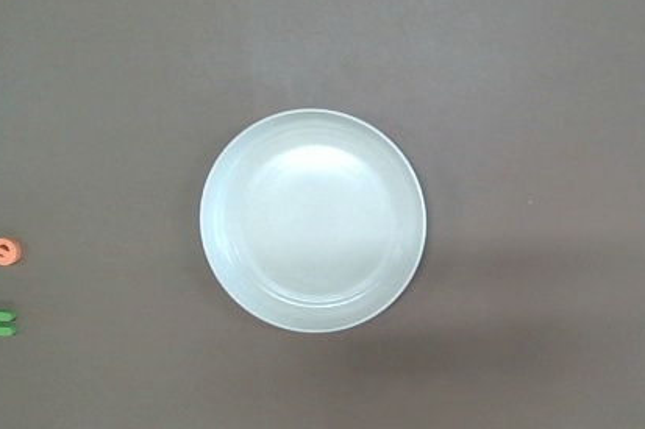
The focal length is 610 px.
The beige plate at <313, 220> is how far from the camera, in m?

0.549

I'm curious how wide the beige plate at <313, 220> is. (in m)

0.200

